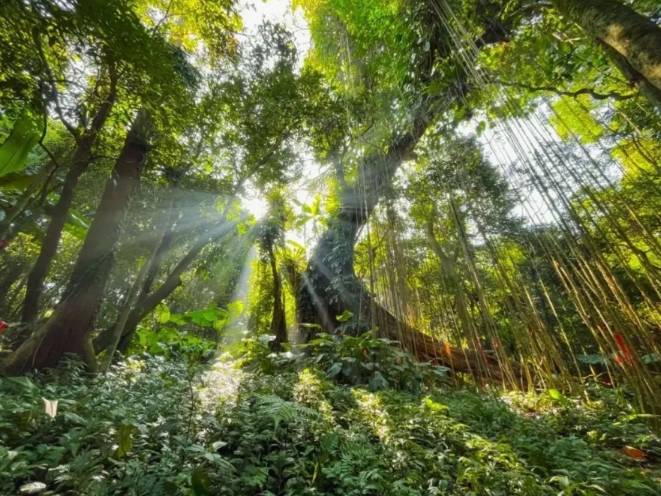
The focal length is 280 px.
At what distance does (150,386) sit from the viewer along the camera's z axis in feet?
6.60

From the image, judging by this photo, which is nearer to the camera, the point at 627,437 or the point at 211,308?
the point at 627,437

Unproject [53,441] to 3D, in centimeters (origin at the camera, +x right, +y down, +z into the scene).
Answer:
(-112, 79, 114)

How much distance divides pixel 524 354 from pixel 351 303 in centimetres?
240

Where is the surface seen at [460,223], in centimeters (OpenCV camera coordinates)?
(103, -19, 224)

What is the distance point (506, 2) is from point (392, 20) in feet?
2.60

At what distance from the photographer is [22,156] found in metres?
2.23

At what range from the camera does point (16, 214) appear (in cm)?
212

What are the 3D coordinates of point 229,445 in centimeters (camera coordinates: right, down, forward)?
(-45, 87, 124)

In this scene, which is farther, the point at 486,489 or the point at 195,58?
the point at 195,58

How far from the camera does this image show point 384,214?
10.9ft

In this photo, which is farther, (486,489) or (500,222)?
(500,222)

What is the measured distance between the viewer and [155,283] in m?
7.56

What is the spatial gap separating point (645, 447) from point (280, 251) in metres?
4.80

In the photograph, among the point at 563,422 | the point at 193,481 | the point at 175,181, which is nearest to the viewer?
the point at 193,481

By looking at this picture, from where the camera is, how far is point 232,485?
0.92 m

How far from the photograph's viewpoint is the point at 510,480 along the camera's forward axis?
974 millimetres

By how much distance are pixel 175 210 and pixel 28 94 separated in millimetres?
2716

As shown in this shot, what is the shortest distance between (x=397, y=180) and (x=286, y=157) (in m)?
1.85

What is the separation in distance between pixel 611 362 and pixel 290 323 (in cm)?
605

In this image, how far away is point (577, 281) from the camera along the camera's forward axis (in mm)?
3623

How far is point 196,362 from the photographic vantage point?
7.20ft

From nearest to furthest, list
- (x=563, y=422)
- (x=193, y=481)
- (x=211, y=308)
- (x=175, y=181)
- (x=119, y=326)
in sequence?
(x=193, y=481) → (x=563, y=422) → (x=119, y=326) → (x=175, y=181) → (x=211, y=308)
